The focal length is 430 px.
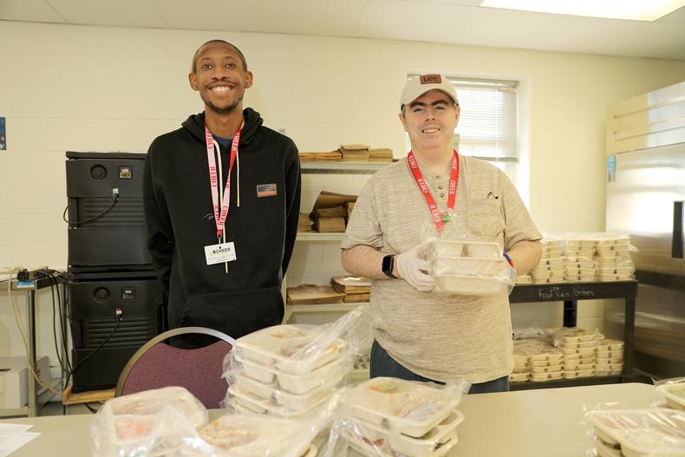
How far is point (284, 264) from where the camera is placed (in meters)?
2.23

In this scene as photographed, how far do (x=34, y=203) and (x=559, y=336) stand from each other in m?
4.05

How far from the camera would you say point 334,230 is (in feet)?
9.47

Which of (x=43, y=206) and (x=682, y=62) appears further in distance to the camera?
(x=682, y=62)

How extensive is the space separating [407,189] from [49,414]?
307cm

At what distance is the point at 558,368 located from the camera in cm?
318

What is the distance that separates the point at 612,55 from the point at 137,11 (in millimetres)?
3924

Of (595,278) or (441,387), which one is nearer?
(441,387)

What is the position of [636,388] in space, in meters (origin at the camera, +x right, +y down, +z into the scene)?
(0.93, 0.51, 1.35)

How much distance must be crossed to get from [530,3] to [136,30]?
2837 millimetres

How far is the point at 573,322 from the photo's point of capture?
353 centimetres

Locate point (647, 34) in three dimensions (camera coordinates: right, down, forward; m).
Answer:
(2.39, -1.52, 3.35)

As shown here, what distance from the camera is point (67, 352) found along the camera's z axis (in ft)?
10.4

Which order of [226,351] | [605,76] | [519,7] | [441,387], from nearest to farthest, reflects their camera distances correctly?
[441,387] → [226,351] → [519,7] → [605,76]

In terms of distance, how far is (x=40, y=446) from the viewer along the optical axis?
101 centimetres

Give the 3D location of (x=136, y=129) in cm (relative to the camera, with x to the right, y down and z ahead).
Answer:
(-155, -74, 322)

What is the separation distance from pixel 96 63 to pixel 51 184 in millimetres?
950

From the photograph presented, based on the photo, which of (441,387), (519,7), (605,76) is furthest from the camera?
(605,76)

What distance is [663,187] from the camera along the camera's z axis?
10.4 ft

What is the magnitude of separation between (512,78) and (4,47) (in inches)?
156

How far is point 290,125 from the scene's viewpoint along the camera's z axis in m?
3.35

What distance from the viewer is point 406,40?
347cm

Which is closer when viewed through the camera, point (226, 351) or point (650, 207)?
point (226, 351)
